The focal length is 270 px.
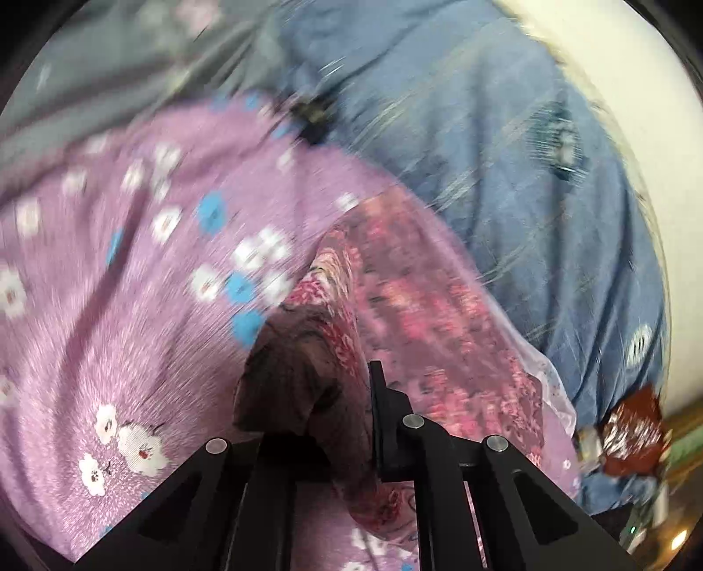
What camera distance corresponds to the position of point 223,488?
52mm

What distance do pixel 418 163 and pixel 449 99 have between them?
3.87 inches

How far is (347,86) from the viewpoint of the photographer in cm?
25.7

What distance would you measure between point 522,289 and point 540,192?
130 mm

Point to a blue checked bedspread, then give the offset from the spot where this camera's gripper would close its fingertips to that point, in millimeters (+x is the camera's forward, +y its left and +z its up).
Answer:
[505,175], offset (138, -182, 187)

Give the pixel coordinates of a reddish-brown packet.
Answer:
(632, 435)

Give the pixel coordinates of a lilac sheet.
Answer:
(132, 316)

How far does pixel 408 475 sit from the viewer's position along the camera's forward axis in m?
0.07

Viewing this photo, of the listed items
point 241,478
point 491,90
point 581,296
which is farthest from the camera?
point 581,296

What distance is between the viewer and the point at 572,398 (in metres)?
0.34

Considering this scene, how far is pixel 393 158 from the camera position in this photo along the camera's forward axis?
28.2 centimetres

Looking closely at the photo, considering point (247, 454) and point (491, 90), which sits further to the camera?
point (491, 90)

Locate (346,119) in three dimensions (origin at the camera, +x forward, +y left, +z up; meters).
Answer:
(0.272, 0.010, 0.217)

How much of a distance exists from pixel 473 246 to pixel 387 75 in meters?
0.24

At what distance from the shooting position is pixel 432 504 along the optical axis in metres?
0.05

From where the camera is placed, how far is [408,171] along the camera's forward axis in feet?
0.94

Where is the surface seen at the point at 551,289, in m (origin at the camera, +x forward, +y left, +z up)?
(0.297, -0.263, 0.016)

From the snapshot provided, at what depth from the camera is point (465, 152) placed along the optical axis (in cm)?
26.7

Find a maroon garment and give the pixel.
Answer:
(422, 307)

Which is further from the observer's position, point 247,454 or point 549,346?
point 549,346

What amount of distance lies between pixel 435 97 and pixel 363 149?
0.11m
